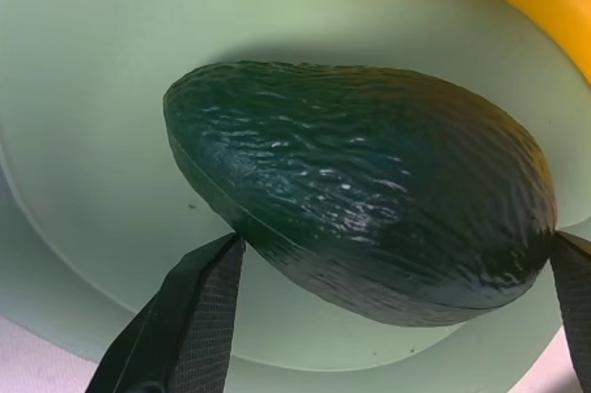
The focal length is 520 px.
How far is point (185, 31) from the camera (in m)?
0.135
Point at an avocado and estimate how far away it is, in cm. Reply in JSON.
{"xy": [385, 187], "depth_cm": 10.3}
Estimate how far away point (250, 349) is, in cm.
15.6
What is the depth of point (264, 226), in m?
0.111
